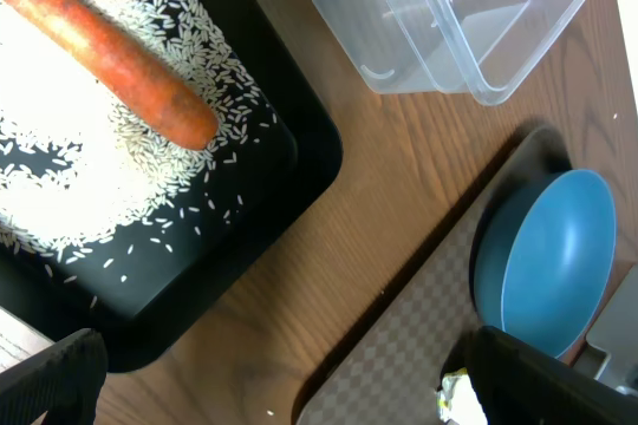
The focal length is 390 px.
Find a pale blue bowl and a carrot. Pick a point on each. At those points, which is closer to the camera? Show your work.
Pale blue bowl: pixel (548, 241), depth ~ 42.4 cm
Carrot: pixel (131, 71), depth ~ 18.5 cm
Comparison: 18.5 < 42.4
Closer: carrot
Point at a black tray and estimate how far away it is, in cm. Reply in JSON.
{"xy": [141, 326], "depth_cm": 22.5}
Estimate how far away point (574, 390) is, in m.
0.063
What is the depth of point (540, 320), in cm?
42.6
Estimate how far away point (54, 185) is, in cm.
20.0
